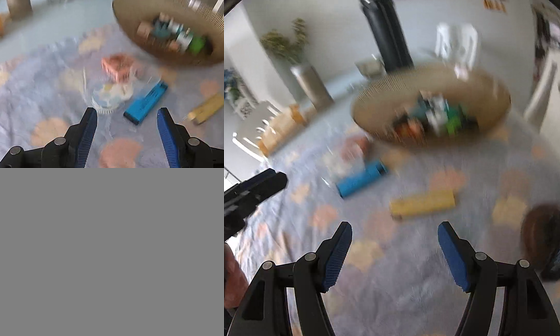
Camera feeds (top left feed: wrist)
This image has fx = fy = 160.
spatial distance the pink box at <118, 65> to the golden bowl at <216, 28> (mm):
262
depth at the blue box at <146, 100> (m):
0.21
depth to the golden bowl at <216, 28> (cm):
32
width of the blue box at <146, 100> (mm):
24
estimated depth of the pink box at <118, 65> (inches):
9
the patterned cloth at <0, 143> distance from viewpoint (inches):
6
